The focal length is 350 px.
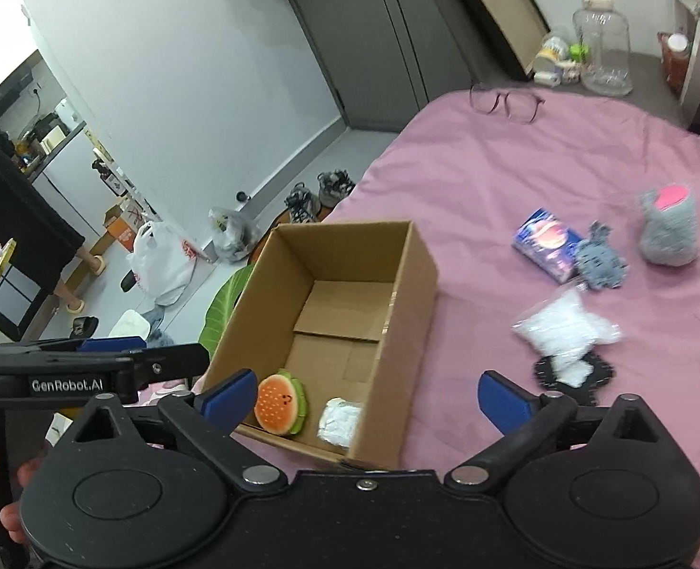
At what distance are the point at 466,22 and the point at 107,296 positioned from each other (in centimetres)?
196.6

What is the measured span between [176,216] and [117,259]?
3.078 feet

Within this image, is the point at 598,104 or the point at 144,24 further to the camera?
the point at 144,24

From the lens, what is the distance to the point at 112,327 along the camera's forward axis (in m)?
1.410

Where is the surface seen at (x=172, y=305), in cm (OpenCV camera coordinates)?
(-71.7, 8.5, 130.4)

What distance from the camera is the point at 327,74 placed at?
4.683 feet

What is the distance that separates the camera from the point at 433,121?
53.4cm

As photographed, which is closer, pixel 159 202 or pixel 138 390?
pixel 138 390

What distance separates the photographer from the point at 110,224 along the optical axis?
1.473 metres

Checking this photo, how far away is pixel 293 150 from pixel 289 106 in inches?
7.90

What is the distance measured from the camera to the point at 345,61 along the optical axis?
1.310 meters

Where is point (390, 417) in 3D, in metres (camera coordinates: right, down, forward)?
(0.029, 0.097, 0.245)

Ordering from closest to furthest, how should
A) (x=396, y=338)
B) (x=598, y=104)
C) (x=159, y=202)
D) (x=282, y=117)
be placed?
(x=396, y=338) → (x=598, y=104) → (x=159, y=202) → (x=282, y=117)

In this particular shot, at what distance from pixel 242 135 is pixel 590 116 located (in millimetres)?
1230

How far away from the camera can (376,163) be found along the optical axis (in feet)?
1.741

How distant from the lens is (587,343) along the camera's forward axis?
232 mm

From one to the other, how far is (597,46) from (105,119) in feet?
4.457

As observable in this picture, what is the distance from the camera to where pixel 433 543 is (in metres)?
0.040

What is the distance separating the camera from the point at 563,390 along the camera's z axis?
0.233m

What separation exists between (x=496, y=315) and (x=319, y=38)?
1.483 meters

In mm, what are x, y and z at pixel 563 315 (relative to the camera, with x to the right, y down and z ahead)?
(180, 26, 262)

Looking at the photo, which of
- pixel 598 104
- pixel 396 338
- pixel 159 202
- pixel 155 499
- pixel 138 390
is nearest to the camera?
pixel 155 499

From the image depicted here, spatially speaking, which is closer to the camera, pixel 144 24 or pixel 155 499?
pixel 155 499
